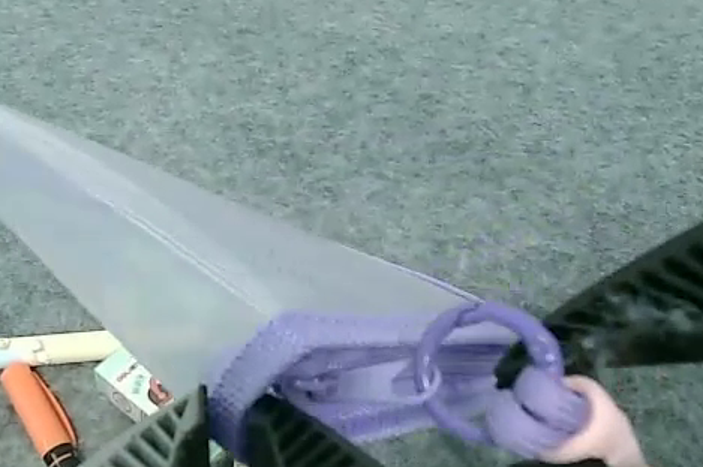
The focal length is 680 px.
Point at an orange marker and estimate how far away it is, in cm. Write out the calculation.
Location: (36, 412)
Edges: (24, 428), (64, 406)
Apparent size = √((64 - 24)² + (428 - 406)²) = 46 px
Actual size ≈ 1.6 cm
Distance from the camera = focal length · actual size / apparent size = 680 · 1.6 / 46 = 23.7 cm
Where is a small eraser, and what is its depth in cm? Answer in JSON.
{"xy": [128, 382], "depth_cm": 25.8}
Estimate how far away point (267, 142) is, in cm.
38.0
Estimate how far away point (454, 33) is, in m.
0.478
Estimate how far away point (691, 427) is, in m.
0.298
